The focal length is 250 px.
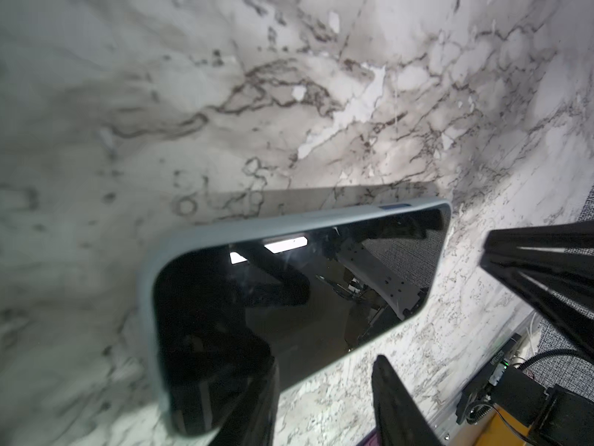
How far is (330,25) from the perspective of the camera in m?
0.08

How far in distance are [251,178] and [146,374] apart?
0.07 metres

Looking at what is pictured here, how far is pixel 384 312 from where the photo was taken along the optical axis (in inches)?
5.25

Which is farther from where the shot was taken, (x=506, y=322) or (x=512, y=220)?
(x=506, y=322)

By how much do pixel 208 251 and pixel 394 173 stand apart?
0.09 meters

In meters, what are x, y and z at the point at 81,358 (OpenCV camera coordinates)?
(-0.058, 0.035, 0.074)

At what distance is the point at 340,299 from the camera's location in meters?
0.11

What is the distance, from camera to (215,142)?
0.242 ft

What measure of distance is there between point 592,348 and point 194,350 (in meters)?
0.18

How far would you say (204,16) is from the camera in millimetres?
64

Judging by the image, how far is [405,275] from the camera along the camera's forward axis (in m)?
0.13

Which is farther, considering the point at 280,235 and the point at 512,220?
the point at 512,220

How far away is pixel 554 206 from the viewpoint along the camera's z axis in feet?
0.97

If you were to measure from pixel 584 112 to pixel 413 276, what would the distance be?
0.31 m

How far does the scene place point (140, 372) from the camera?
0.274ft

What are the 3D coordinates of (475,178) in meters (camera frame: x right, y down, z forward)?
(0.121, -0.028, 0.158)

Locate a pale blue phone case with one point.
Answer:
(266, 224)

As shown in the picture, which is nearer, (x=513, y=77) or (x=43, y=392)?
(x=43, y=392)
